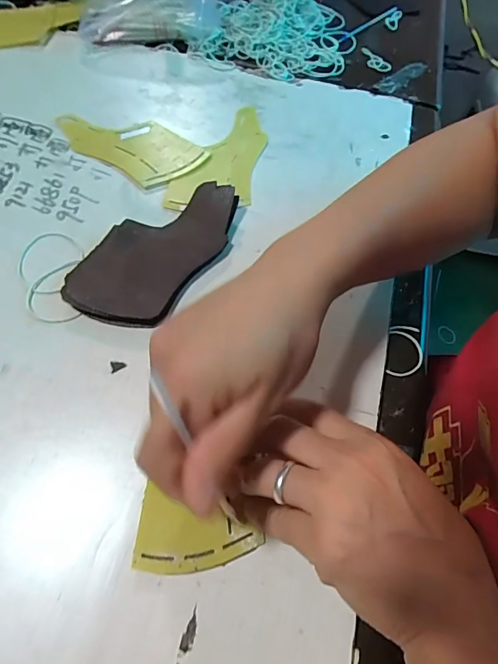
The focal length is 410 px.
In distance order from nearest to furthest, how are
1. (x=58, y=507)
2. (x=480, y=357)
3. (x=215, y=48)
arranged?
(x=480, y=357), (x=58, y=507), (x=215, y=48)

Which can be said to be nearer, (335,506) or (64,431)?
(335,506)

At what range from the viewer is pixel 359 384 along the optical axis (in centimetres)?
29.2

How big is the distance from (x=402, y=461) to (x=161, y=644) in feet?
0.52

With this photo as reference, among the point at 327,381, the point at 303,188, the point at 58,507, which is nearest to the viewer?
the point at 58,507

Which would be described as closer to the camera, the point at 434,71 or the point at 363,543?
the point at 363,543

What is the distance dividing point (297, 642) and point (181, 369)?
0.17 metres

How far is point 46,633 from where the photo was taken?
0.706 feet

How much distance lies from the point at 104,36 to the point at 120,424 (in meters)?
0.46

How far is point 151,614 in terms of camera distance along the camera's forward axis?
221 millimetres

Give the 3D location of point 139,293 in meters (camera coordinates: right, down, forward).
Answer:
(-0.082, -0.029, 0.304)

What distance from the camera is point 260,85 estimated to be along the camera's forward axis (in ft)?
1.47

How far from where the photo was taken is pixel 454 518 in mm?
196

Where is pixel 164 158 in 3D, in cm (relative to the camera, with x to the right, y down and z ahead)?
(-7.9, -16.3, 38.4)

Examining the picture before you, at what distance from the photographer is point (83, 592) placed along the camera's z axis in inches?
8.90

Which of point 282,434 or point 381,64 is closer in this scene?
point 282,434

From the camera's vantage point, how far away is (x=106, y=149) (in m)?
0.39

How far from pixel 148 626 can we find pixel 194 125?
413 millimetres

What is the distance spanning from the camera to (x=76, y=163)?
382 millimetres

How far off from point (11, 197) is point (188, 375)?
0.977ft

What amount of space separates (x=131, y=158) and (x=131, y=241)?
110mm

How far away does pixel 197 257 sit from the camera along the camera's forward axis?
0.32 metres

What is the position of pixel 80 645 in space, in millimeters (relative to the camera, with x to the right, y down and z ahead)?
(-88, 165, 214)
